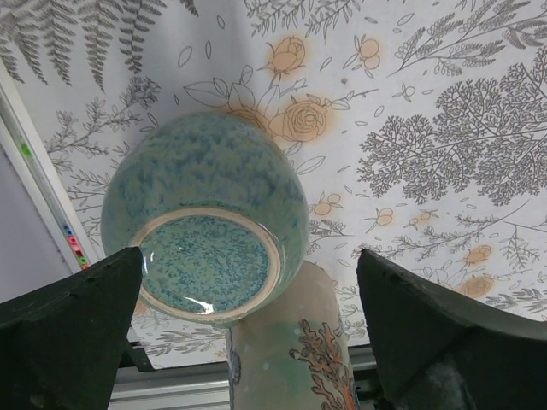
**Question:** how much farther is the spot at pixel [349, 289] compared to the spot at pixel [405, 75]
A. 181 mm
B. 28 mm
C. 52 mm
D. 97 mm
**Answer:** D

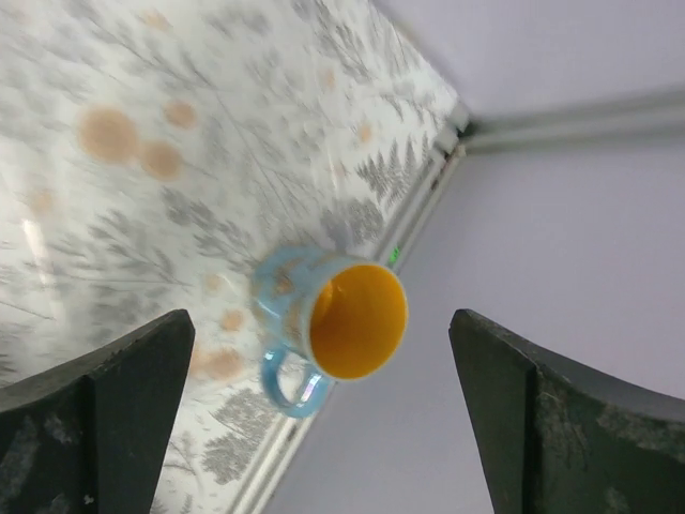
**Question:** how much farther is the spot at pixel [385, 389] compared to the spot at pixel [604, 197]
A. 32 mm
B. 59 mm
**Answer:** B

